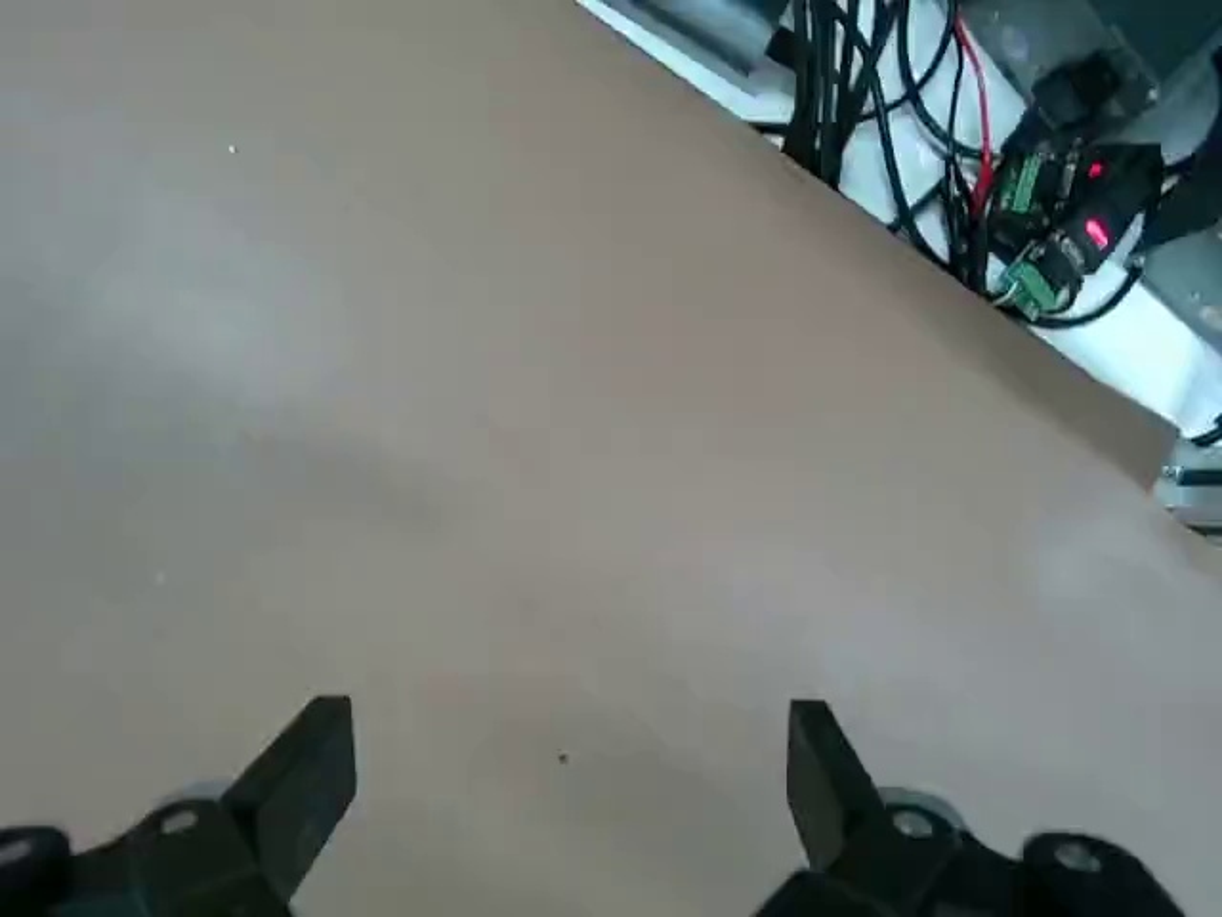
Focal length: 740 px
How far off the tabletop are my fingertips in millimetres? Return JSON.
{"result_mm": 180}

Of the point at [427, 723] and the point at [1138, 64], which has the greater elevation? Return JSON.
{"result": "point at [1138, 64]"}

